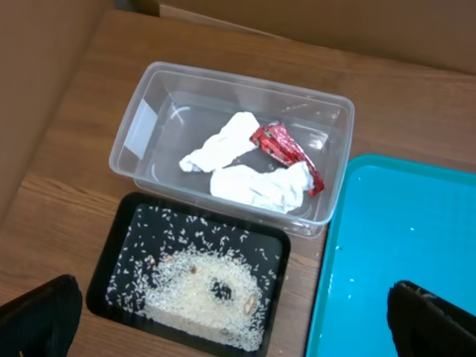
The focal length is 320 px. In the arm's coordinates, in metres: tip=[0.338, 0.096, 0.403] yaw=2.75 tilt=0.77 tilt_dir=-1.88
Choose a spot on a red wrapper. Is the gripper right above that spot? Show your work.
Red wrapper: pixel (271, 138)
Where the gripper would land: (256, 284)
Error right in the image ≈ 0.026 m
Error up in the image ≈ 0.220 m
Image right, in the arm's axes = (cos(yaw), sin(yaw)) = (cos(2.75), sin(2.75)) = (-0.924, 0.382)
Image up, in the arm's axes = (-sin(yaw), cos(yaw)) = (-0.382, -0.924)
Move = error right × image right + error up × image up = 0.026 × (-0.924, 0.382) + 0.220 × (-0.382, -0.924) = (-0.108, -0.193) m
Target = tip + move = (0.338, 0.096) + (-0.108, -0.193) = (0.230, -0.097) m
Distance to move = √((-0.108)² + (-0.193)²) = 0.221 m
Lined up (within 0.02 m)? 0.221 ≥ 0.02, so no
